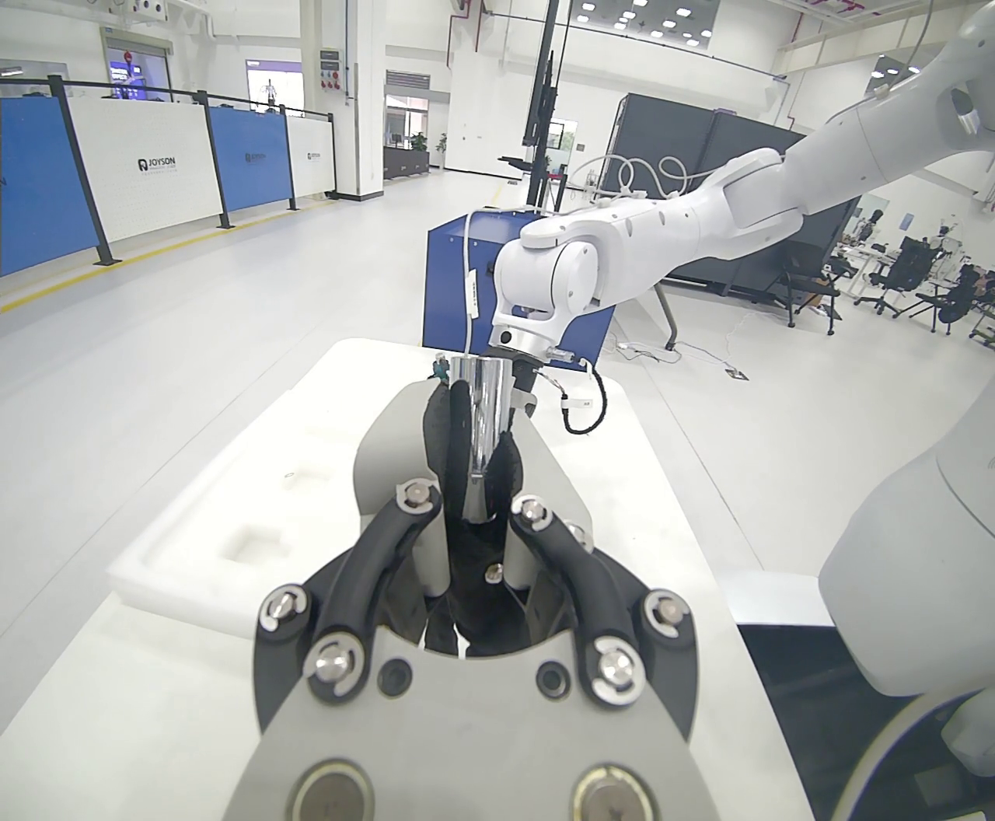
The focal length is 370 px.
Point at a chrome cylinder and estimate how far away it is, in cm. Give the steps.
Pixel: (488, 377)
Endpoints: (481, 357), (481, 522)
Apparent span = 522 - 357 = 165 px
Physical span: about 5.1 cm
Distance = focal length * physical span / apparent span = 370 * 5.1 / 165 = 11.4 cm
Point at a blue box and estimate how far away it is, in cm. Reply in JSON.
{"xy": [444, 326], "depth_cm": 84.5}
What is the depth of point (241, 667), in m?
0.278
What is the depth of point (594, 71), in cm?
534.7
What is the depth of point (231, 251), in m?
3.083
